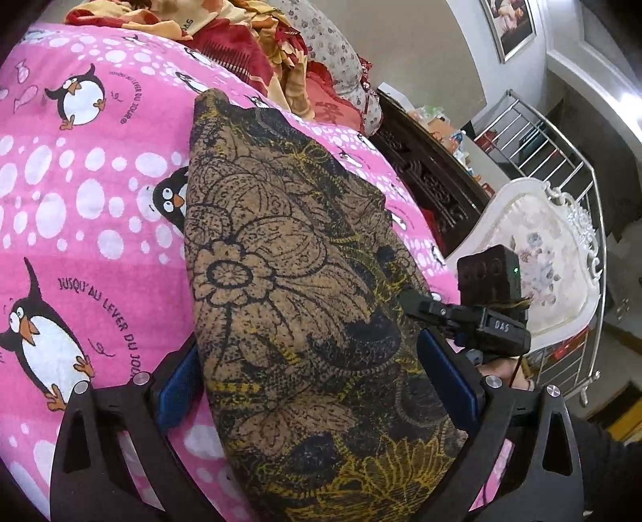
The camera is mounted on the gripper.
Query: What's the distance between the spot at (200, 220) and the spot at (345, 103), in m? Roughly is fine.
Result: 0.92
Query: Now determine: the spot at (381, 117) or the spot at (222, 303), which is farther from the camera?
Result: spot at (381, 117)
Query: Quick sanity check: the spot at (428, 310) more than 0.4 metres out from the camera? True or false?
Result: False.
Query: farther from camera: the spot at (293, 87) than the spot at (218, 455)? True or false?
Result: True.
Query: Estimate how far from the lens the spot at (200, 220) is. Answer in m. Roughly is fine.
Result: 0.09
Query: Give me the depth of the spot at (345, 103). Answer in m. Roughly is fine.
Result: 0.79
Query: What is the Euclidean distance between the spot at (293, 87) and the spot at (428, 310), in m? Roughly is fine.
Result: 0.73
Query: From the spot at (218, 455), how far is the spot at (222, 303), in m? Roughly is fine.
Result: 0.06
